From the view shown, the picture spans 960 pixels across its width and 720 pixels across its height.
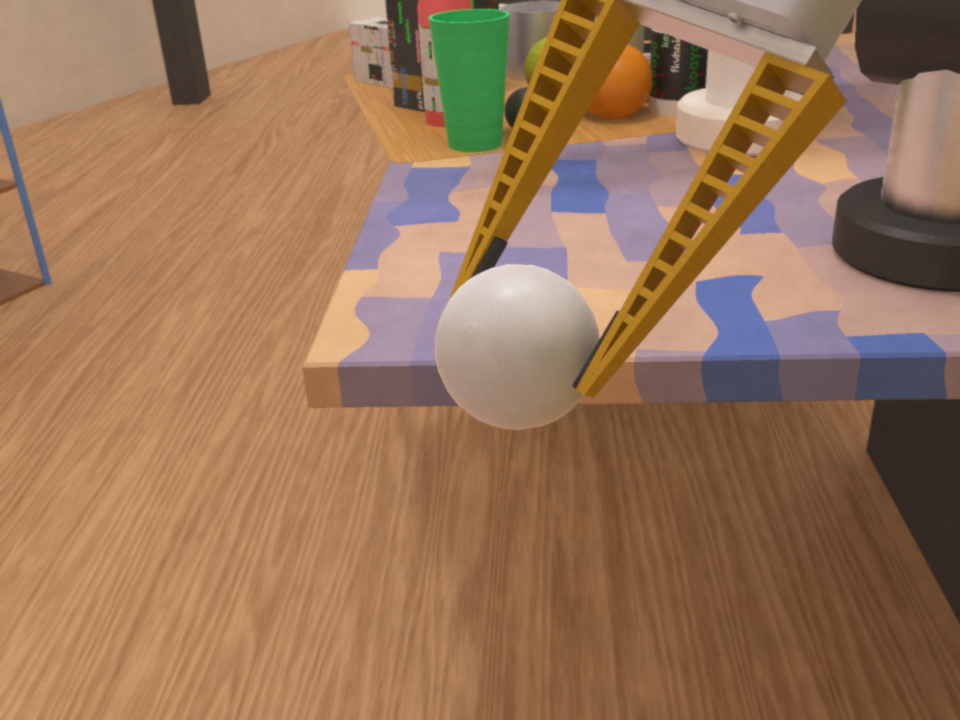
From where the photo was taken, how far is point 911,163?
0.585 metres

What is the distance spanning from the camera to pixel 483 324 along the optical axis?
0.309 m

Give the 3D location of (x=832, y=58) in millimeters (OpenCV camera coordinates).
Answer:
(420, -359, 1155)

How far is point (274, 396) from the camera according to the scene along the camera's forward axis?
184.7 cm

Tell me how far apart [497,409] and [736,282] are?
0.337m

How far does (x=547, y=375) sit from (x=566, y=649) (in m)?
1.009

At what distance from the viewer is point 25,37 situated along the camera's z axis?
3716 millimetres

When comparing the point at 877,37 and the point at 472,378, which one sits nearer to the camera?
the point at 472,378

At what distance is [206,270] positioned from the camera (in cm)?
241.0

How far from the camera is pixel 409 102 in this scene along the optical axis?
1022mm

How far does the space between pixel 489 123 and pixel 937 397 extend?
0.476 meters

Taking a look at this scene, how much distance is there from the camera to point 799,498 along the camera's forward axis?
4.916 ft

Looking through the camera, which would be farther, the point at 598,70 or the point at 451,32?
the point at 451,32

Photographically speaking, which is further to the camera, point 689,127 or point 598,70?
point 689,127

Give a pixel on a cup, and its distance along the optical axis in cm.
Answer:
[471,75], 84.0 cm

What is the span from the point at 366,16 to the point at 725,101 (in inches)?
200.65

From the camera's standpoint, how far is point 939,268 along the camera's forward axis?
1.882 feet

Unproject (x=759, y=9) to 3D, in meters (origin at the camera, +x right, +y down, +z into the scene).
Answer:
(0.083, -0.104, 0.287)
